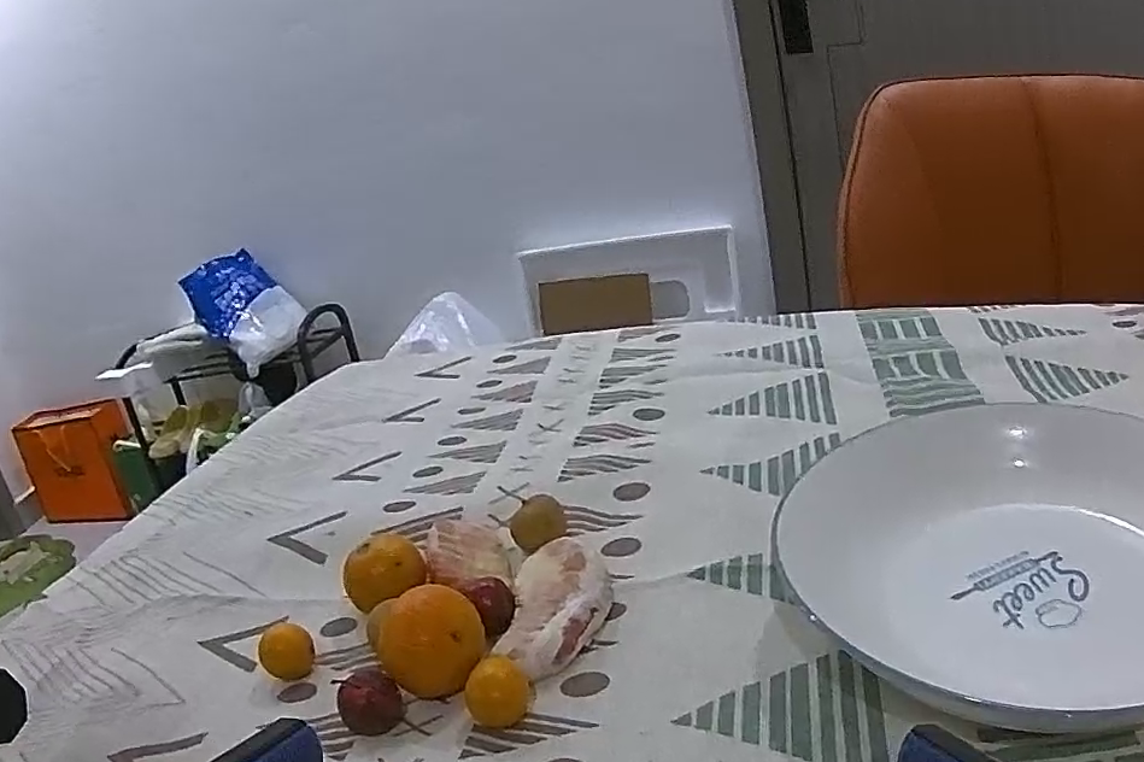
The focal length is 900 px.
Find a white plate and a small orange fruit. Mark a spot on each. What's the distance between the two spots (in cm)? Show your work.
White plate: pixel (1031, 568), depth ≈ 33.9 cm
Small orange fruit: pixel (428, 639), depth ≈ 33.6 cm
Offset in the image plane ≈ 24.2 cm
Depth offset = 33.9 − 33.6 = 0.3 cm
Straight-line distance = √(offset in the image plane² + depth offset²) = √(24.2² + 0.3²) = 24.2 cm
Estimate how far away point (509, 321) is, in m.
2.014
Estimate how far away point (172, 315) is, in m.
2.201
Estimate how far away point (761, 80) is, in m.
1.639
